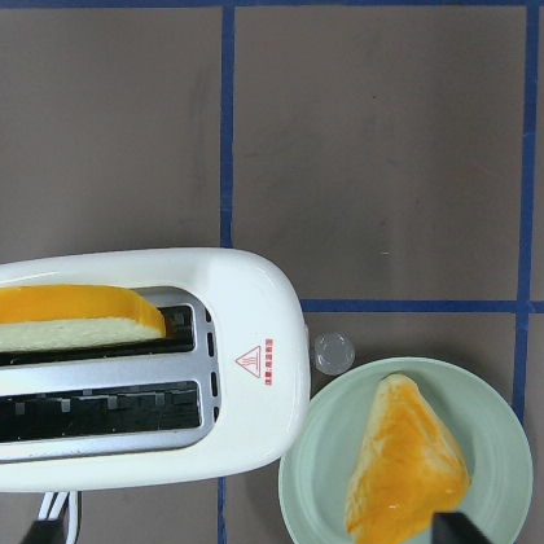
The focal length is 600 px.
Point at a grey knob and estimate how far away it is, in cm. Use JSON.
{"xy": [334, 350], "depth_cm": 33.9}
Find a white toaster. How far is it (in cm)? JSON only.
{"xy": [251, 438], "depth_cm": 32.6}
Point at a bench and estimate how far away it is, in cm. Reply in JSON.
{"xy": [80, 130], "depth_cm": 47.8}
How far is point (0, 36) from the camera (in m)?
0.473
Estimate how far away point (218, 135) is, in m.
0.477
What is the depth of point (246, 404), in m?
0.324
